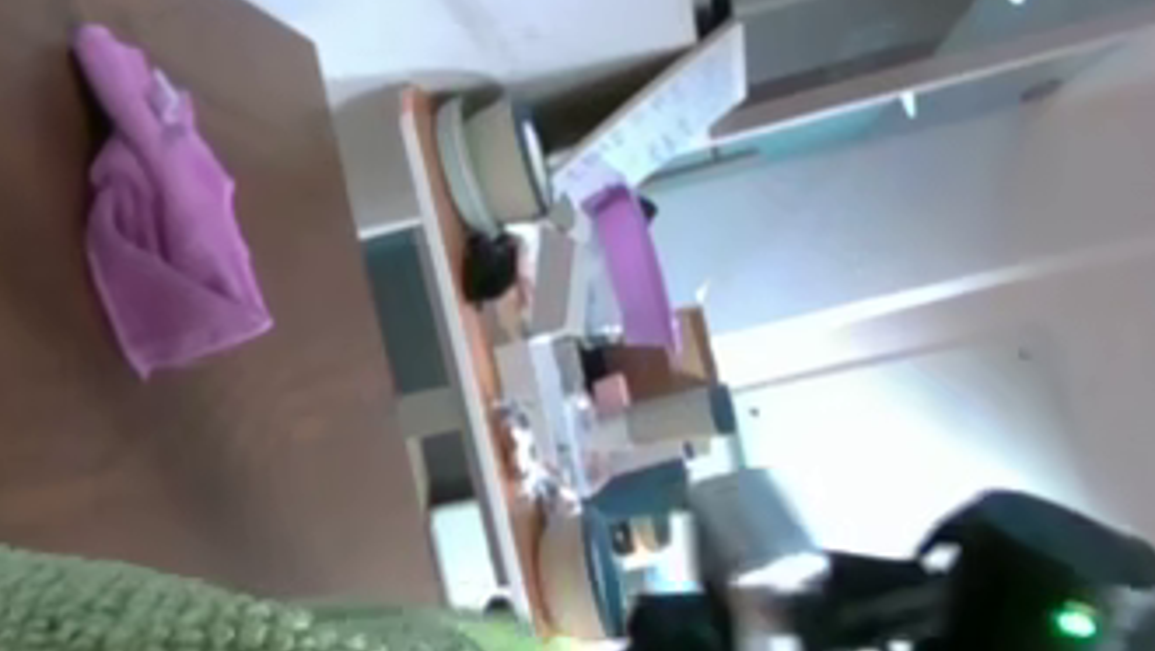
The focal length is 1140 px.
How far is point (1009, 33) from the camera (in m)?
2.379
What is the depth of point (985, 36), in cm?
239.0
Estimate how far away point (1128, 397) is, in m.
3.445
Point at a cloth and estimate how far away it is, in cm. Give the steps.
Pixel: (166, 250)
Edges: (106, 32), (199, 358)
Size in the image = √((199 − 106)² + (358 − 32)²) = 339 px
Actual size ≈ 18.8 cm
Distance = focal length × actual size ÷ size in the image = 1140 × 18.8 ÷ 339 = 63.2 cm
